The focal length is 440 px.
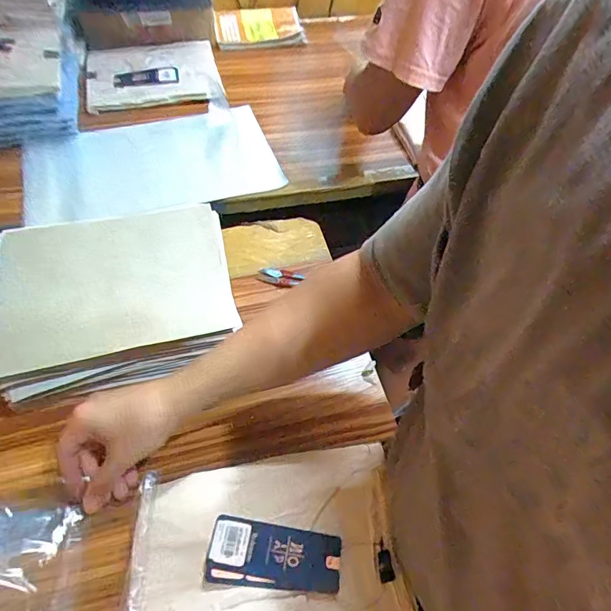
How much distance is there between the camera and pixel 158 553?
408 mm

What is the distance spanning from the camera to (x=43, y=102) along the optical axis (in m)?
0.67

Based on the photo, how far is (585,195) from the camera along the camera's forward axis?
0.627 ft

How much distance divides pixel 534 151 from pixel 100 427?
404mm

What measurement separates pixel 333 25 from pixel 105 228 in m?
0.85

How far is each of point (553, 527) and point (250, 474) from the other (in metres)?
0.29

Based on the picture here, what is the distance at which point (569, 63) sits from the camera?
0.21 meters

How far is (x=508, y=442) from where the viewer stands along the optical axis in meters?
0.25

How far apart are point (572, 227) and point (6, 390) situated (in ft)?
1.68

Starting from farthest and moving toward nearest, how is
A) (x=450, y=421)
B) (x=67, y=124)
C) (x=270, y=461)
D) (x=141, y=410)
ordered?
(x=67, y=124) > (x=270, y=461) > (x=141, y=410) > (x=450, y=421)

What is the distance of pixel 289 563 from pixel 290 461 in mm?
92

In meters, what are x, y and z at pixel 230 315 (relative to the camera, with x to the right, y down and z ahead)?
(-0.086, 0.011, 0.499)

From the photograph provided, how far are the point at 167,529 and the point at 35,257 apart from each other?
0.34 meters

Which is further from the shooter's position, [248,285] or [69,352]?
[248,285]

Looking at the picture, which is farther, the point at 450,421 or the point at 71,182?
the point at 71,182

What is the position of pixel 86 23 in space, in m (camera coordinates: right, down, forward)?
(-0.399, -0.514, 0.802)

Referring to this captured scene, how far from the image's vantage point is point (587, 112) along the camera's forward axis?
0.20m

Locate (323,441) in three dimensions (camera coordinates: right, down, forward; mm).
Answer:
(21, 156, 505)

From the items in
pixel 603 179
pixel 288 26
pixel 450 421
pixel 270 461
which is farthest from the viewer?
pixel 288 26

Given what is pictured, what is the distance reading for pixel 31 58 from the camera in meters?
0.70

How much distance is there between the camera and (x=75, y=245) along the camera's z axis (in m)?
0.53

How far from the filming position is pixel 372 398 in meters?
0.54
